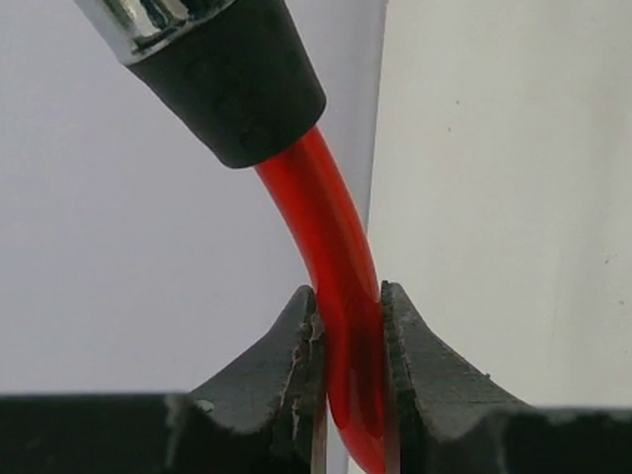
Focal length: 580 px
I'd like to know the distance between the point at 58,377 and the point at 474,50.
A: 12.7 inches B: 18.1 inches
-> B
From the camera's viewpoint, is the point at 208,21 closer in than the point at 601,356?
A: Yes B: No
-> A
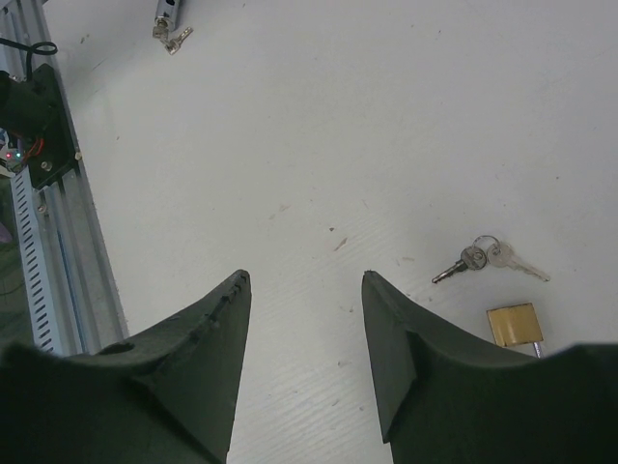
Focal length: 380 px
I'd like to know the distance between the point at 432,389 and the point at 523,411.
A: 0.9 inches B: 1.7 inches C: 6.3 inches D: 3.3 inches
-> A
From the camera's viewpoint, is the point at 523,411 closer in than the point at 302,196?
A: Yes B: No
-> A
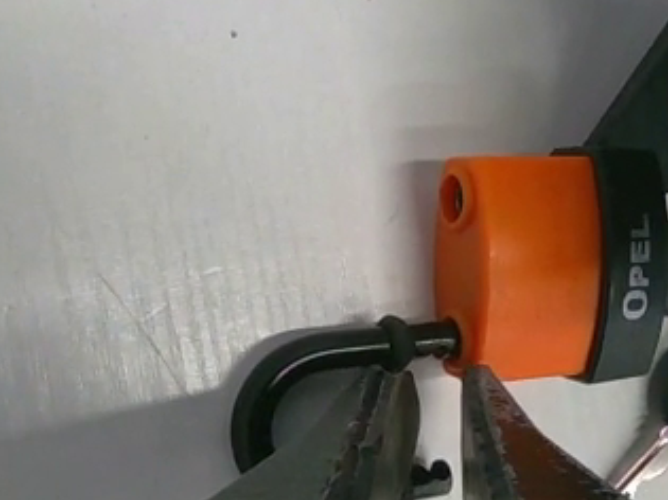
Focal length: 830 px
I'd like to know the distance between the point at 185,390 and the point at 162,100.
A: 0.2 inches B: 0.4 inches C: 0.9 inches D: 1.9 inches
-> D
